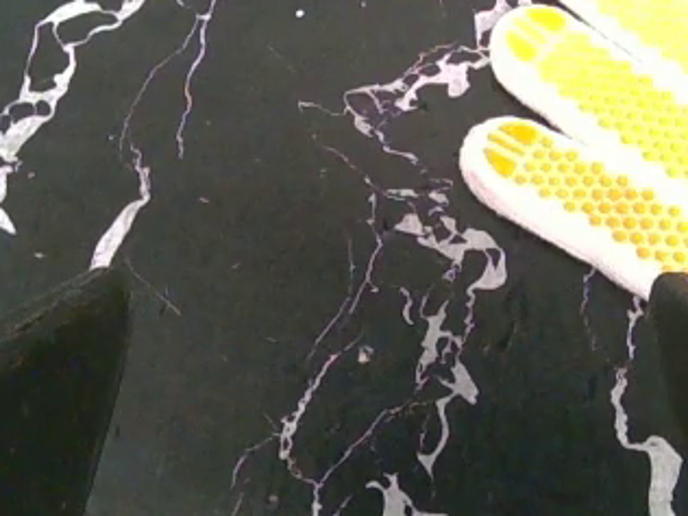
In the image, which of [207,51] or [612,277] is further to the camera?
[207,51]

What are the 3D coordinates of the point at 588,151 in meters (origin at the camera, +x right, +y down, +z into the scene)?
(0.063, -0.027, 0.214)

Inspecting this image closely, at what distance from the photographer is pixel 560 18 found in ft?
0.753

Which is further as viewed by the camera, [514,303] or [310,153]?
[310,153]

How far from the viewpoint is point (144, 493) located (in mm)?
206

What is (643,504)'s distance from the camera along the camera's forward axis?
18.6 centimetres

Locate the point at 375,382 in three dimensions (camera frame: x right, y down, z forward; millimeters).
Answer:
(8, 29, 206)

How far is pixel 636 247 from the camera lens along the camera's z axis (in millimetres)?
204

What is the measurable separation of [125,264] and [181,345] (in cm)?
2.9

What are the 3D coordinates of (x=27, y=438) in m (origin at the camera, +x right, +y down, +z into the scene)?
(-0.041, 0.023, 0.115)

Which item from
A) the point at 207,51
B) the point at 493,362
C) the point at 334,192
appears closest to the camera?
the point at 493,362

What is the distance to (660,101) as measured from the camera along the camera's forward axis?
0.710ft

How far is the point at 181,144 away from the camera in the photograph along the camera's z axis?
0.241m

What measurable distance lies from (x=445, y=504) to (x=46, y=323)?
0.350 feet

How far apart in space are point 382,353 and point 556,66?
0.090 metres

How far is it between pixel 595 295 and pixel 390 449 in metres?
0.061

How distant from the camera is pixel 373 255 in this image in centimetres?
21.8

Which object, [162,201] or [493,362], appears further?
[162,201]

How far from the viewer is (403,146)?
229 millimetres

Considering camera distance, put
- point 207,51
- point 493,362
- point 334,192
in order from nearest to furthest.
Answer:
1. point 493,362
2. point 334,192
3. point 207,51

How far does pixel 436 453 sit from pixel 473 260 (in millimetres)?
48

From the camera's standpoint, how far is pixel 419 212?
0.723 feet

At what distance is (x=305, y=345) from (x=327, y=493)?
0.035 m
